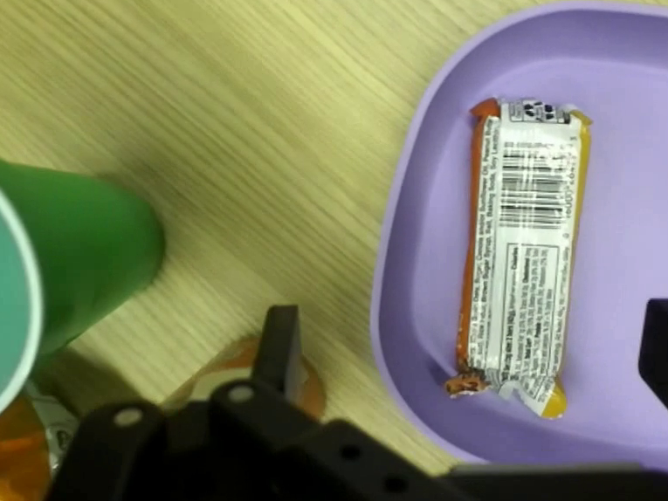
<question>Ranking the spot at 259,438 and the spot at 640,298 by distance from the camera, which comes out farther?</question>
<answer>the spot at 640,298</answer>
<question>Estimate the extra distance from the camera to the spot at 339,379 compared with the granola bar at 525,254. (in cm)</question>
<answer>approximately 5.1 centimeters</answer>
<question>Between the spot at 233,387 and the spot at 375,425, how much farther out is the latter (cm)?</question>
<answer>approximately 17.5 centimeters</answer>
<question>Checking: how far is the spot at 408,184 from my camera right now (cm)?</question>
<answer>approximately 24.9 centimeters</answer>
<question>Give me the direct distance from the spot at 259,438 to the granola bar at 525,254. (in cm)</question>
<answer>approximately 16.5 centimeters</answer>
<question>The spot at 435,434 — depth (cm)?</question>
<answer>approximately 25.4 centimeters</answer>
<question>From the spot at 640,298, how far is the spot at 233,387 (cm)?</question>
<answer>approximately 20.8 centimeters</answer>
